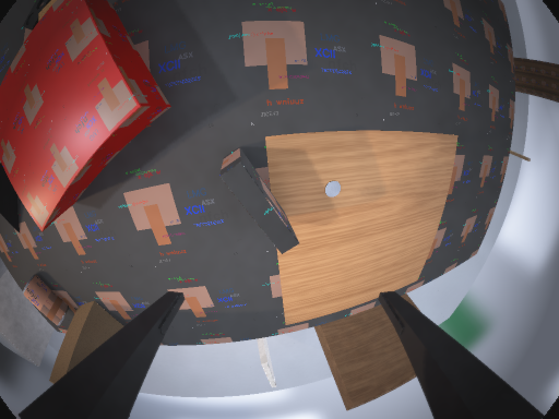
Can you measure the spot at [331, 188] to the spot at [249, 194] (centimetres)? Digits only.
14.2
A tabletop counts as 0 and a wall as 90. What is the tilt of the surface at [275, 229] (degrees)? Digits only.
0
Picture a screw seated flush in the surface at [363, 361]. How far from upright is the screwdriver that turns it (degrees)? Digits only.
90
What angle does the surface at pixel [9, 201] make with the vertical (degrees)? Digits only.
0
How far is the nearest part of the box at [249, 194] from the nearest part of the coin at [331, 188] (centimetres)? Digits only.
6.3
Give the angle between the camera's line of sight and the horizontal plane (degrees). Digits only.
61
